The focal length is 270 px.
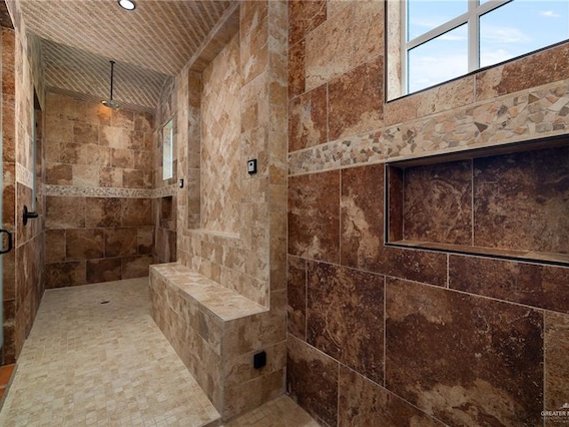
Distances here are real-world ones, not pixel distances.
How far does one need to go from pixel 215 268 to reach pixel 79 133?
379 centimetres

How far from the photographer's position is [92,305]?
3.49 metres

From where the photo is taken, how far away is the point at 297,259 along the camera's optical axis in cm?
188

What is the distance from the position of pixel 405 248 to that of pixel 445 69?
2.71ft

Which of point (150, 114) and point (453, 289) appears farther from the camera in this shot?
point (150, 114)

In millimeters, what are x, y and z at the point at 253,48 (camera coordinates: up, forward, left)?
(1252, 2066, 235)

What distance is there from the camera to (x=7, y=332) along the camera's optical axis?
2096 millimetres

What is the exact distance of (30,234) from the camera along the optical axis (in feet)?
9.15

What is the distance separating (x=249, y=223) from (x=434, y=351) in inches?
53.6

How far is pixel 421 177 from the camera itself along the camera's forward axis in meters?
1.35

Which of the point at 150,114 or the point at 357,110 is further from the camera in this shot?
the point at 150,114

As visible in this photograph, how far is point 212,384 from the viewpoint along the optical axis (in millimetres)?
1771

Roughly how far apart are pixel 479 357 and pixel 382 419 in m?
0.62

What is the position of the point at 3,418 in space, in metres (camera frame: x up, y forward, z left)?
(-1.22, 1.58, 1.67)

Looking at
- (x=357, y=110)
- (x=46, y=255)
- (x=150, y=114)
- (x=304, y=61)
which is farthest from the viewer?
(x=150, y=114)

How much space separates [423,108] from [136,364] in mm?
2657

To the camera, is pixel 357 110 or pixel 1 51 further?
pixel 1 51

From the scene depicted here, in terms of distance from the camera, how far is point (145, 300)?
12.3 ft

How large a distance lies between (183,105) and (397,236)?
3153 millimetres

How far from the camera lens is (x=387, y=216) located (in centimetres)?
135

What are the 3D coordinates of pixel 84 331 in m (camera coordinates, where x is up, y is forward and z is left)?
(-1.21, 2.74, 2.05)

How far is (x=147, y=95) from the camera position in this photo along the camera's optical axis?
463cm

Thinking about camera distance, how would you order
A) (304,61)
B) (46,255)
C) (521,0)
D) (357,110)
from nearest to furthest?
(521,0)
(357,110)
(304,61)
(46,255)
